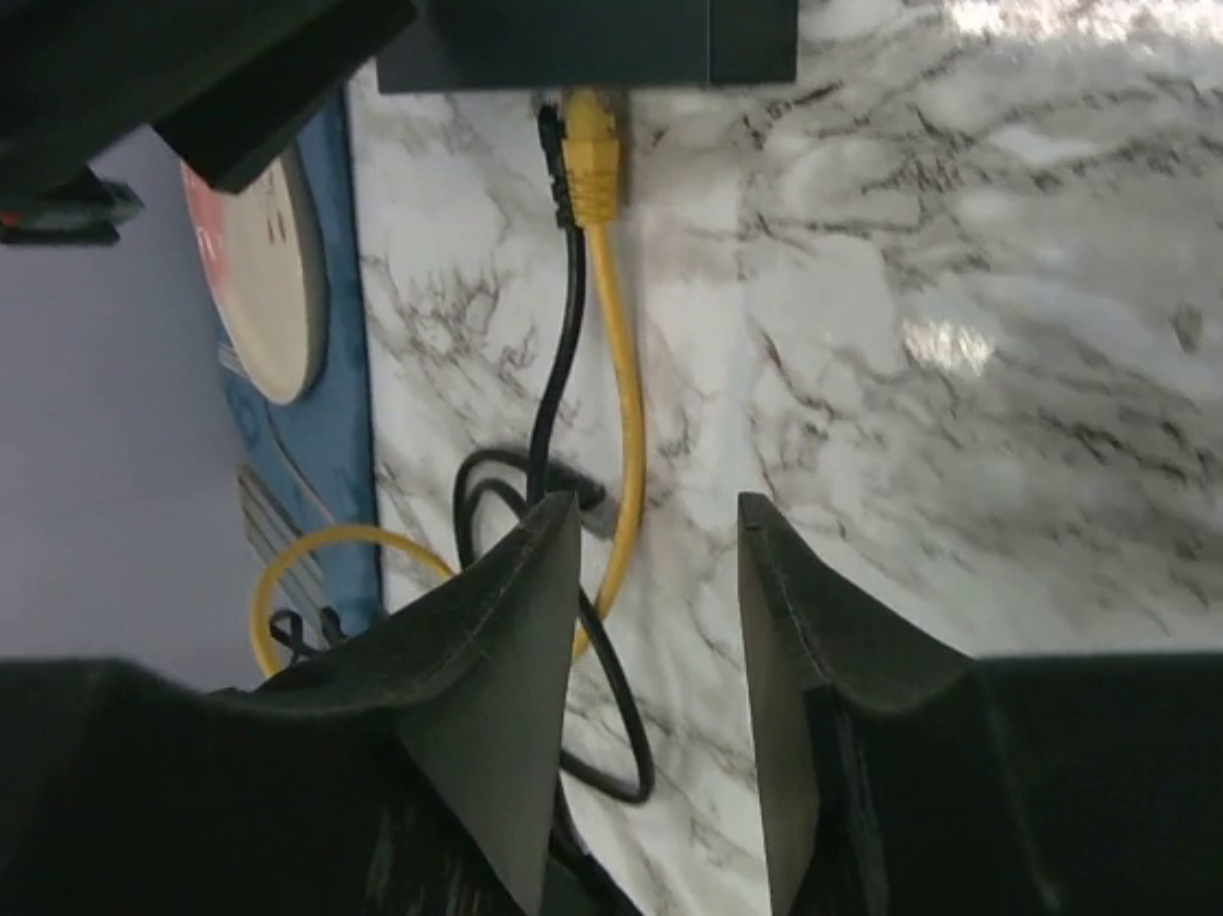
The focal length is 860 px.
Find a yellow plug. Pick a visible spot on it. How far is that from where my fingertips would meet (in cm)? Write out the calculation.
Where the fingertips would meet: pixel (656, 511), depth ≈ 14.9 cm
Yellow plug: pixel (590, 131), depth ≈ 21.2 cm
Ahead = object depth - fingertip depth = 21.2 - 14.9 = 6.3 cm
Right of the fingertips ≈ -1.9 cm
Down from the fingertips ≈ -8.6 cm
Total distance = sqrt(ahead^2 + right^2 + down^2) = sqrt(6.3^2 + (-1.9)^2 + (-8.6)^2) = 10.8 cm
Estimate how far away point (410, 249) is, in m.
0.346
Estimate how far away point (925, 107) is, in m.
0.159
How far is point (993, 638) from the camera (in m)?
0.175
